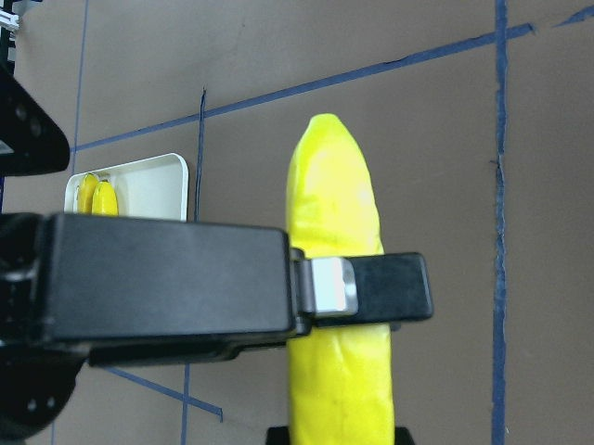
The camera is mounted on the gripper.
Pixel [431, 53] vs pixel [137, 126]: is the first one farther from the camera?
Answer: No
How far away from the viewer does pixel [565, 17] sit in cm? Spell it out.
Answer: Thirty-four centimetres
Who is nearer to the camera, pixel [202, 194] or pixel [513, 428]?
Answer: Pixel [513, 428]
